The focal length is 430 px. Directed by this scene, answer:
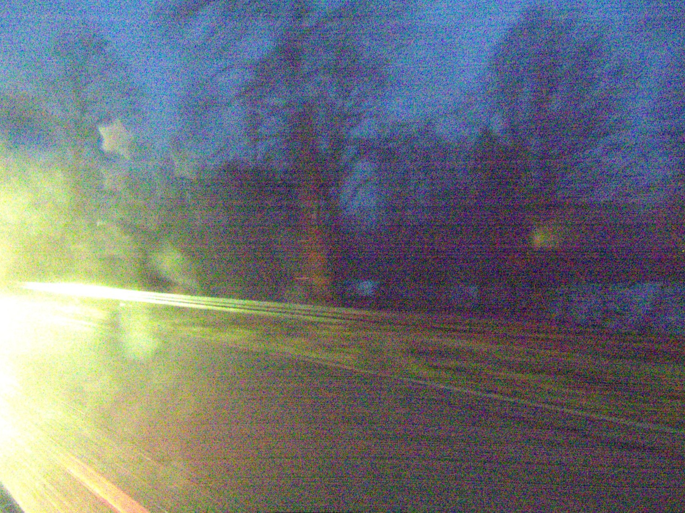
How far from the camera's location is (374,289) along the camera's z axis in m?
52.6

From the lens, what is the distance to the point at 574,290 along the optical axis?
3835cm

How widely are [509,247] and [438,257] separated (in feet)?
49.3

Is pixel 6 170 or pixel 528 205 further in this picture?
pixel 6 170

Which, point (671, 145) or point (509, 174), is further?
point (509, 174)

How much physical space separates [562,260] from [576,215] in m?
3.44

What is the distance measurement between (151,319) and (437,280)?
45645 millimetres

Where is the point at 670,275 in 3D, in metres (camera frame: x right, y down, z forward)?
(19.42, 1.07, 26.88)

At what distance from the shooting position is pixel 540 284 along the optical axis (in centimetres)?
3268

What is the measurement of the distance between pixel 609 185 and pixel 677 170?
4.74 meters

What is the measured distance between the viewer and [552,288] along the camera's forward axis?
110 feet

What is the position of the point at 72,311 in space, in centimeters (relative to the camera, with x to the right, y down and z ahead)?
(-888, 178, 1347)

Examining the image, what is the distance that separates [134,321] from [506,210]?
1406 inches

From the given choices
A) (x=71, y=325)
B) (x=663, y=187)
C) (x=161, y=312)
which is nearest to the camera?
(x=71, y=325)

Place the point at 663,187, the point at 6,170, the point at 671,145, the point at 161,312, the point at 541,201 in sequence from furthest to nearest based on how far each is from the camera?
the point at 6,170
the point at 663,187
the point at 541,201
the point at 671,145
the point at 161,312

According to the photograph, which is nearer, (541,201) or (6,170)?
(541,201)

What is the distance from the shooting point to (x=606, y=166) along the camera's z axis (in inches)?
1255

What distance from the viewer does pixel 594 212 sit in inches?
1268

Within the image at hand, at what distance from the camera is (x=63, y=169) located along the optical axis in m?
29.9

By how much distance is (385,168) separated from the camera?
1226 centimetres

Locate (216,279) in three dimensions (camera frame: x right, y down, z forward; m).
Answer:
(-15.34, 2.72, 51.02)

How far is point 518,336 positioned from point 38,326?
36326 mm

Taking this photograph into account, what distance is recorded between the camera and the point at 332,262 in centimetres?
3893
